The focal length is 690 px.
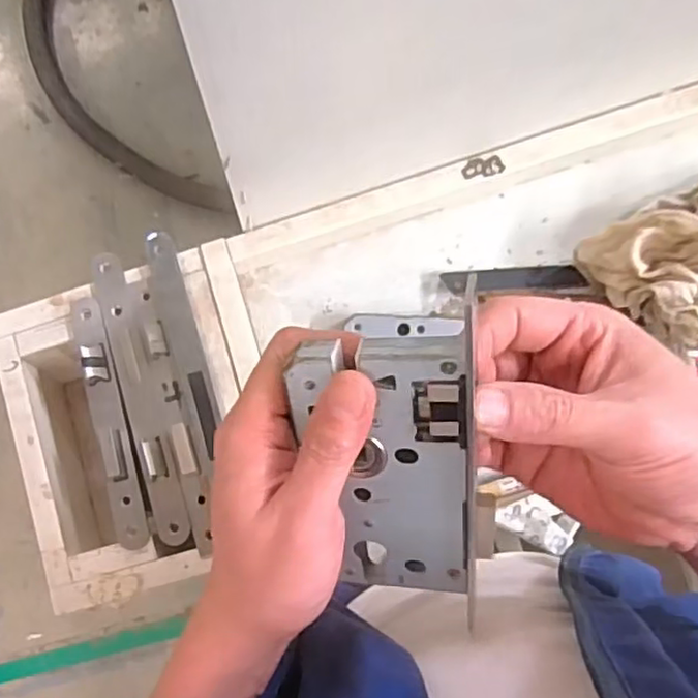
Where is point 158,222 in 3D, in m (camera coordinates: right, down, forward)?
(-0.481, -0.296, 1.735)

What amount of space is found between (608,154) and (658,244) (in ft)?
0.26

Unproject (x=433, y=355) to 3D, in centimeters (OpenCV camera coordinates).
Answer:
(2.7, 0.5, 25.1)

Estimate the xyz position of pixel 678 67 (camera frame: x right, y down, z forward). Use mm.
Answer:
(192, -160, 498)

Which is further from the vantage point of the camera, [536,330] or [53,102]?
[53,102]

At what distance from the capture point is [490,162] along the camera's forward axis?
503 millimetres

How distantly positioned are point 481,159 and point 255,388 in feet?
0.95

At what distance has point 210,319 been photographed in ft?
1.54

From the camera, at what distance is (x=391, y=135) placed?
461 mm

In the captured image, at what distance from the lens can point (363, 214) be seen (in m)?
0.50

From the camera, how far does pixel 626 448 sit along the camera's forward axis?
0.26 m

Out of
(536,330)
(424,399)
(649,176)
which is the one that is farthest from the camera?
(649,176)

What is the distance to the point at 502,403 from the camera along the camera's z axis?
0.860ft

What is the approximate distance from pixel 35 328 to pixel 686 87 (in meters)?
0.46

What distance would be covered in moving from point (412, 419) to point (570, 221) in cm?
30.4

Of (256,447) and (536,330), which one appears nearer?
(256,447)

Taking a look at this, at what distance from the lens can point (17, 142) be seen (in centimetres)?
178.7

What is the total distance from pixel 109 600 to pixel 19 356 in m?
0.18

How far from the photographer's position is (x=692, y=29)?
470 mm

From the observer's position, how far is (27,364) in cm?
47.7

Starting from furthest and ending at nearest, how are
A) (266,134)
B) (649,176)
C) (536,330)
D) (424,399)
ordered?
(649,176), (266,134), (536,330), (424,399)

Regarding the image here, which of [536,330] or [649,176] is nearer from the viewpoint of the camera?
[536,330]

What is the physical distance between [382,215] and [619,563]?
0.886ft
